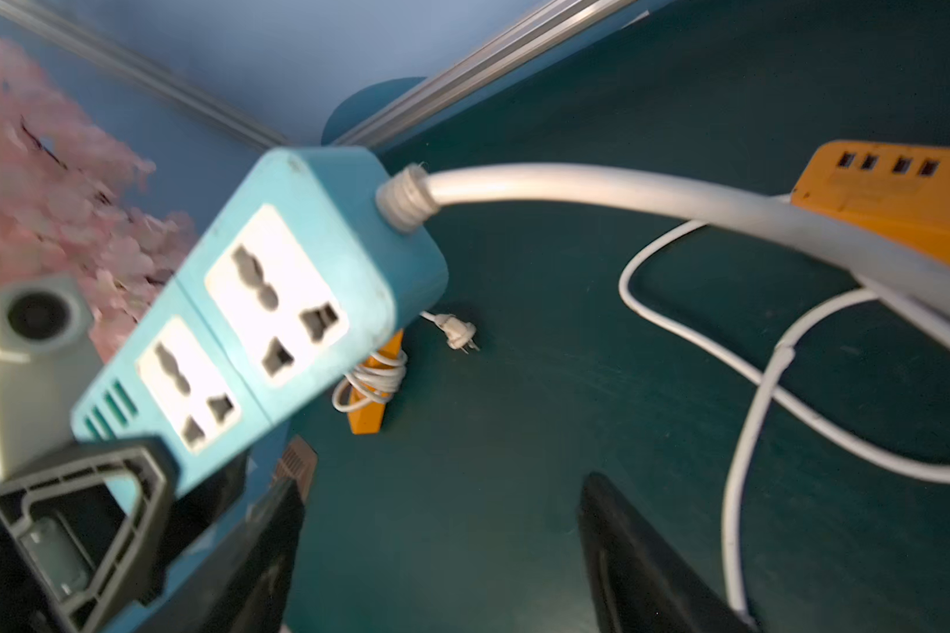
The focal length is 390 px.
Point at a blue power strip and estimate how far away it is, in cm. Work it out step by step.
Location: (297, 286)
Opposite edges: (190, 254), (310, 399)
Size in the image = sqrt((310 - 190)^2 + (399 - 254)^2) = 188 px
Physical size: about 4.9 cm
Distance from the camera = focal length * physical size / size in the image = 390 * 4.9 / 188 = 10.2 cm
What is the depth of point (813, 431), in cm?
23.2
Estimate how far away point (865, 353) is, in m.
0.226
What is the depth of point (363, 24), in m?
0.505
